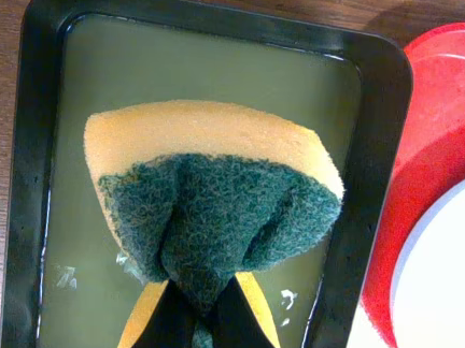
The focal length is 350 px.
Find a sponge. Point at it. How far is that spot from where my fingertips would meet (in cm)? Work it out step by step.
Where the fingertips would meet: pixel (203, 282), depth ≈ 9.5 cm
Sponge: pixel (216, 175), depth ≈ 6.7 cm
Forward = object depth − fingertip depth = 6.7 − 9.5 = -2.8 cm
Right of the fingertips ≈ 0.3 cm
Down from the fingertips ≈ -3.1 cm
Straight-line distance = √(forward² + right² + down²) = √((-2.8)² + 0.3² + (-3.1)²) = 4.2 cm
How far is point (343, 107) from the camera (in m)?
0.207
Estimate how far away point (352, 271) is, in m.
0.198
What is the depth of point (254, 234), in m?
0.078
